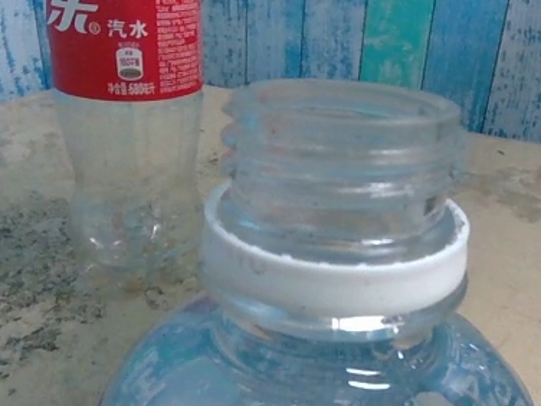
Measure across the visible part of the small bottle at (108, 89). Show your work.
Actual size ≈ 6.5 cm
Endpoints: (55, 96), (200, 79)
Size in pixels = √((200 − 55)² + (96 − 79)²) = 146 px
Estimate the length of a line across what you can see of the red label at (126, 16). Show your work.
Actual size ≈ 6.4 cm
Endpoints: (46, 16), (199, 16)
Size in pixels = 199 − 46 = 153 px
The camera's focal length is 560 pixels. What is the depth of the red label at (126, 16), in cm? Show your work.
Depth = focal length × actual size ÷ size in pixels = 560 × 6.4 ÷ 153 = 23.4 cm
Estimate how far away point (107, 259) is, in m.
0.306
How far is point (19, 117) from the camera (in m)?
0.550
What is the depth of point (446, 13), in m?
0.647
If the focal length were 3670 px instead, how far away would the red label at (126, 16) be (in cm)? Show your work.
Depth = focal length × actual size ÷ size in pixels = 3670 × 6.4 ÷ 153 = 153.5 cm
